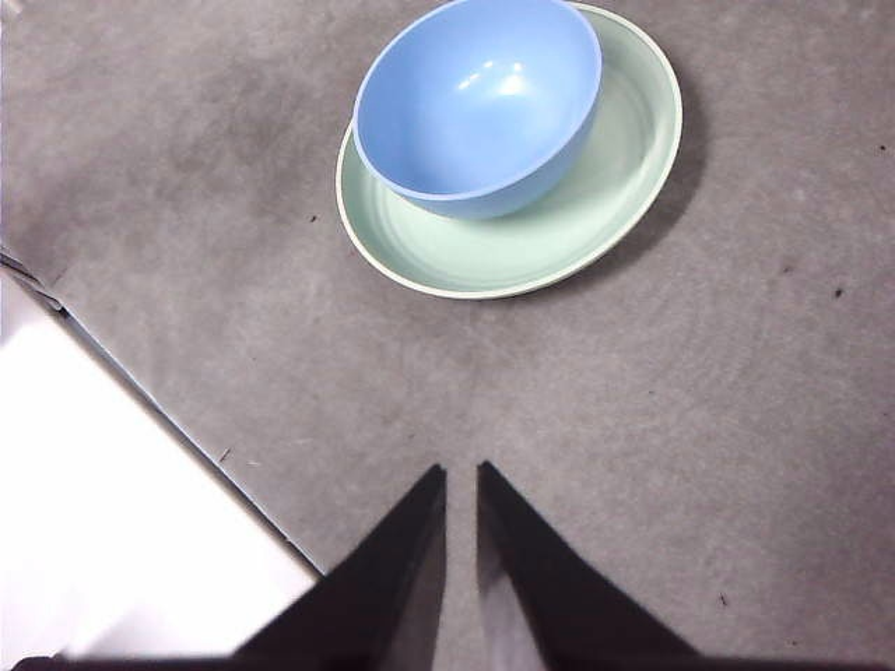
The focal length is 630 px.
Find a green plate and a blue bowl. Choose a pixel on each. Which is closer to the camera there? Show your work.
Green plate: at (520, 252), depth: about 34.7 cm
Blue bowl: at (477, 104), depth: about 38.4 cm
Compare the depths: 34.7 < 38.4
Answer: green plate
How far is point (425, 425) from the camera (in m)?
0.33
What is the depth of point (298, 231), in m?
0.41
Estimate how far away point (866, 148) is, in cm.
31.5
